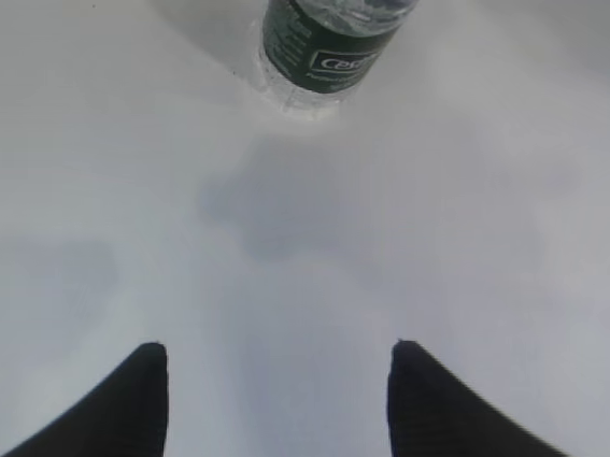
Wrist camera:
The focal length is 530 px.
### Tell me whether the jaws would still fall short of the bottle once pushed 19 cm along their axis. Yes or no?
no

### What is the two-direction offset between the gripper axis and the bottle?
Slide 1.6 cm right and 7.0 cm up.

